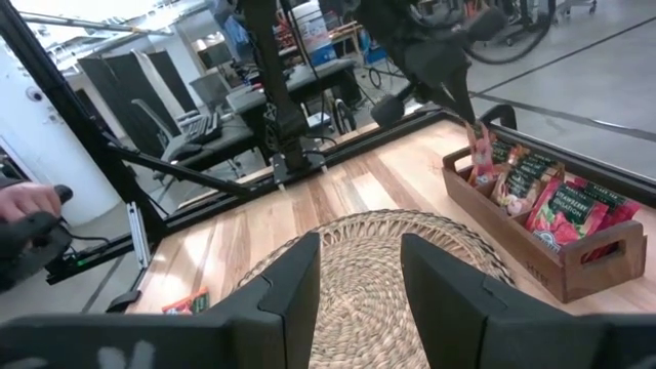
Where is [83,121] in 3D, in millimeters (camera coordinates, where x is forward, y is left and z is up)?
(643, 480, 126)

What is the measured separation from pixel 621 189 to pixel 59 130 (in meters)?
4.435

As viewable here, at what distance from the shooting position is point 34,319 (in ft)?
0.117

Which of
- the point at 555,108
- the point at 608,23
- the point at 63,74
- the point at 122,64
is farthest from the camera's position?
the point at 608,23

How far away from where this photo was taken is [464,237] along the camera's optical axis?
42.4 cm

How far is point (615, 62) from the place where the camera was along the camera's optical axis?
278.4cm

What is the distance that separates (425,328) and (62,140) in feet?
14.585

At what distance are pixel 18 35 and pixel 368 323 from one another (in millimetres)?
742

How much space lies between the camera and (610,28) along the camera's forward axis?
346.5 centimetres

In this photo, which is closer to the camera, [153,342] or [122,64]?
[153,342]

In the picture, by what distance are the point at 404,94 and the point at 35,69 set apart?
0.654 meters

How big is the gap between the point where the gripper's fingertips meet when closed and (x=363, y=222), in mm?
430

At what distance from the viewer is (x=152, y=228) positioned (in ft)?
2.478

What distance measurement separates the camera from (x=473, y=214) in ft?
1.474

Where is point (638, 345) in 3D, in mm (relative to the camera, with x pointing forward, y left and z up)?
(36, -34, -17)

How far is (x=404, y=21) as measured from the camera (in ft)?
1.249

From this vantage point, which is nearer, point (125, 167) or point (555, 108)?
point (125, 167)

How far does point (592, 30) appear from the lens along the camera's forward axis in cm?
360.3

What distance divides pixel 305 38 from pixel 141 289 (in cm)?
89.8

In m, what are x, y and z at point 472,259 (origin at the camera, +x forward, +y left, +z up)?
(0.389, -0.167, -0.086)

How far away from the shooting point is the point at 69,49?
12.278 feet

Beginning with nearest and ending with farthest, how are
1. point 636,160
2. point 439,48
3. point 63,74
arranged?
point 439,48 → point 63,74 → point 636,160

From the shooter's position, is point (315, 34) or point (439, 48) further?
point (315, 34)

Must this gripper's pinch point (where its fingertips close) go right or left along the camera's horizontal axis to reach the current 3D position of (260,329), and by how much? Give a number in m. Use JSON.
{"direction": "left", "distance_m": 0.020}

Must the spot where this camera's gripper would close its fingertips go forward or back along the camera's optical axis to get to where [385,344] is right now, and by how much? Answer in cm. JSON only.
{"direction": "forward", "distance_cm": 22.2}

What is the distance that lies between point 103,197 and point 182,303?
397.7 centimetres

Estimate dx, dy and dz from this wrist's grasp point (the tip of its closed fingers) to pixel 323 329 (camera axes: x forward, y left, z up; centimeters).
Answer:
(26.6, 1.7, -14.3)
